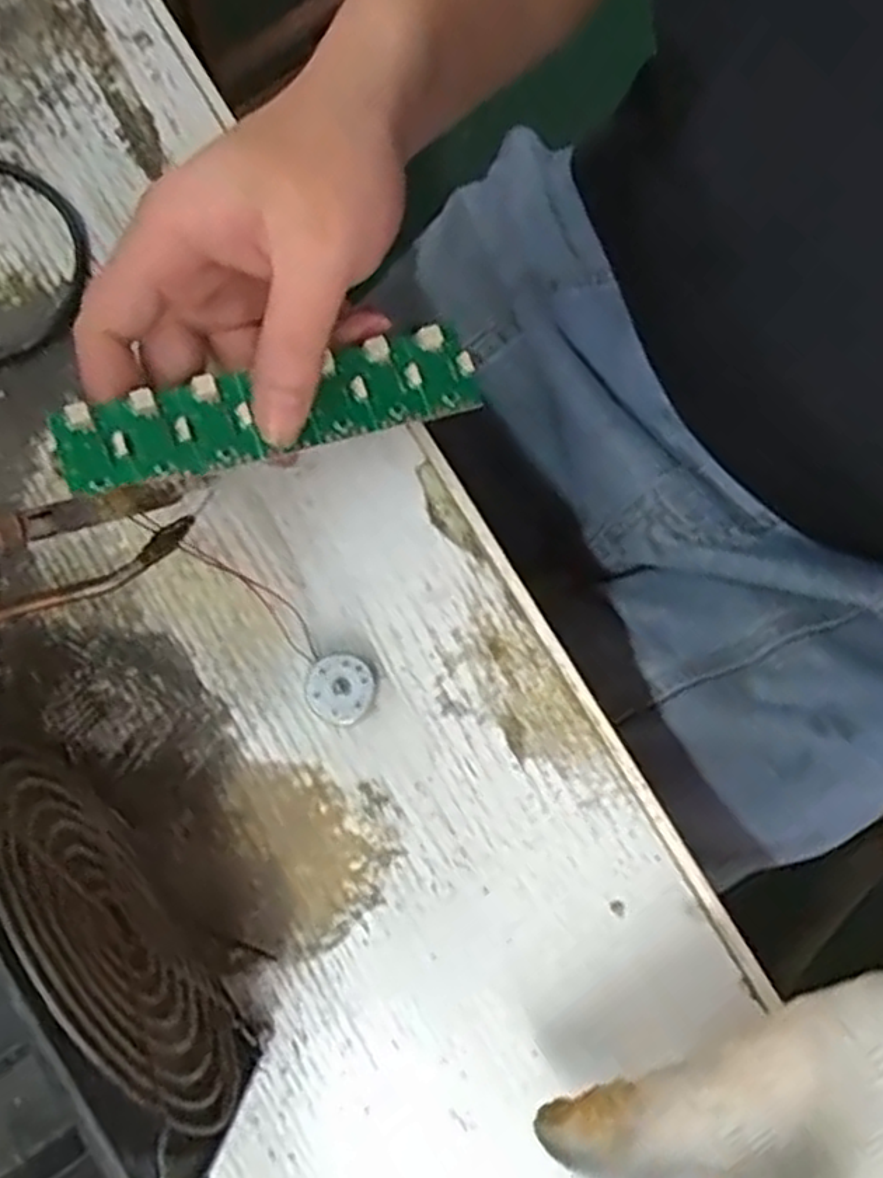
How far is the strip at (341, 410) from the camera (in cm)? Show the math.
Edges: (52, 460), (474, 366)
Physical size ≈ 14.0 cm
Apparent size = sqrt((474 - 52)^2 + (460 - 366)^2) = 432 px
Focal length ≈ 930 px
Depth = focal length * physical size / apparent size = 930 * 14.0 / 432 = 30.1 cm
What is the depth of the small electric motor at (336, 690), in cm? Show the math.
Edges: (341, 652), (341, 728)
Physical size ≈ 2.6 cm
Apparent size = 728 - 652 = 76 px
Depth = focal length * physical size / apparent size = 930 * 2.6 / 76 = 31.8 cm
